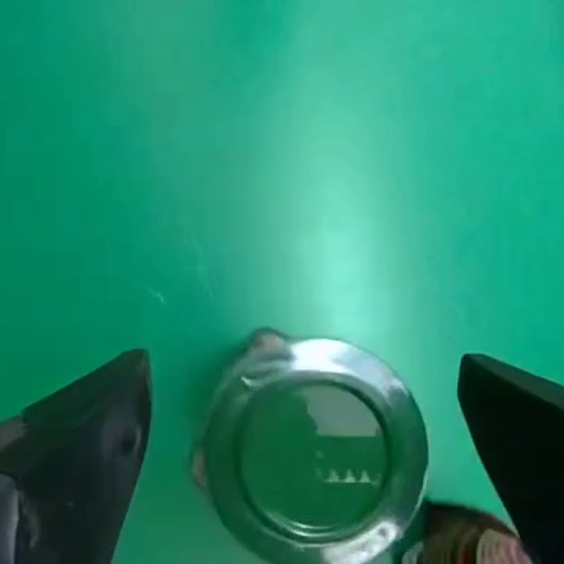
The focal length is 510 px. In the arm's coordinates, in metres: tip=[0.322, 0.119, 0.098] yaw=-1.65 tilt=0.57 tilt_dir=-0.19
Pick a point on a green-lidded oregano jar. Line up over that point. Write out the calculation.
Green-lidded oregano jar: pixel (314, 447)
Going straight down, the gripper lands at: (313, 370)
Gap right in the image ~ -0.002 m
Gap up in the image ~ -0.014 m
Image right, in the arm's axes = (cos(yaw), sin(yaw)) = (cos(-1.65), sin(-1.65)) = (-0.079, -0.997)
Image up, in the arm's axes = (-sin(yaw), cos(yaw)) = (0.997, -0.079)
Move = gap right * image right + gap up * image up = -0.002 * (-0.079, -0.997) + (-0.014) * (0.997, -0.079) = (-0.014, 0.003) m
New position = tip + move = (0.322, 0.119) + (-0.014, 0.003) = (0.308, 0.122) m
Distance to move = sqrt((-0.014)**2 + 0.003**2) = 0.014 m
Lined up before the move (within 0.02 m)? 0.014 < 0.02, so yes
